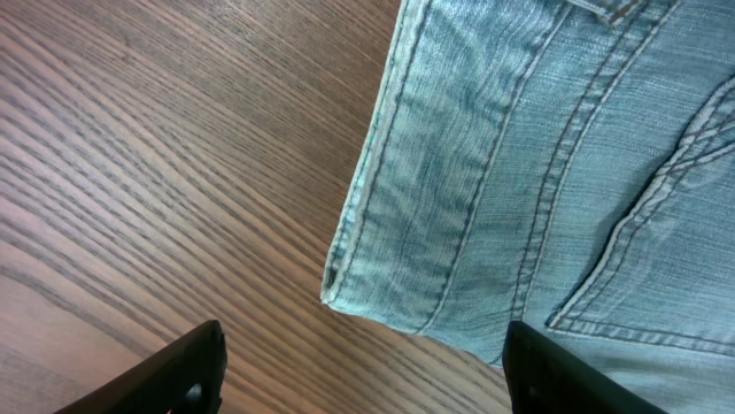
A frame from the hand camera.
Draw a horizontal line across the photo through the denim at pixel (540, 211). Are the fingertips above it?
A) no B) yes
A
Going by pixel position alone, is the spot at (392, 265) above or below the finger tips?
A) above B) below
A
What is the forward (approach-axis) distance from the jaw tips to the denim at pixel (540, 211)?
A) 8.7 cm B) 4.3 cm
A
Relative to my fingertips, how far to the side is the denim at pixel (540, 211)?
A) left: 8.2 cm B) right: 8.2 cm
B
